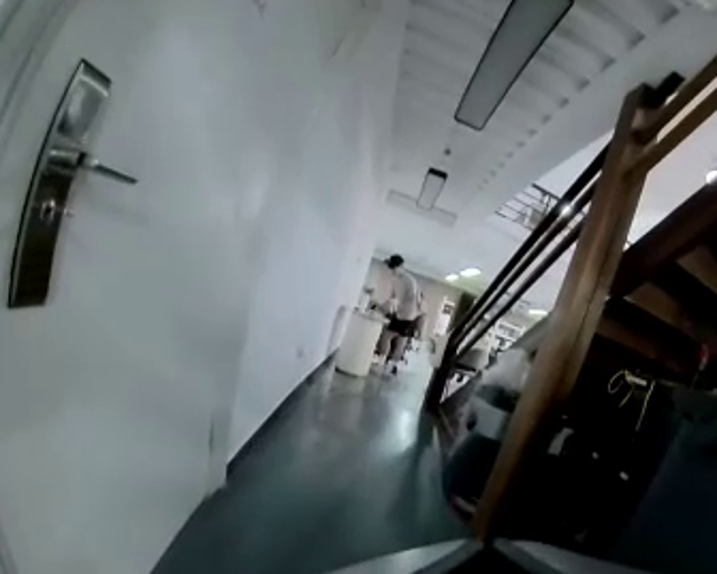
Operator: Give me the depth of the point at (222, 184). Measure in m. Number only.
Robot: 0.92
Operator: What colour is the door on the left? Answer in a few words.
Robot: White or pale grey
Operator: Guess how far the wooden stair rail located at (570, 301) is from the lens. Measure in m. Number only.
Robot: 1.09
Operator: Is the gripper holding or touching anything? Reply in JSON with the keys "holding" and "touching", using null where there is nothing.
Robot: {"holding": null, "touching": null}
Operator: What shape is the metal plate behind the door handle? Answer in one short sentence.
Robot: It is a long, narrow strip, roughly rectangular.
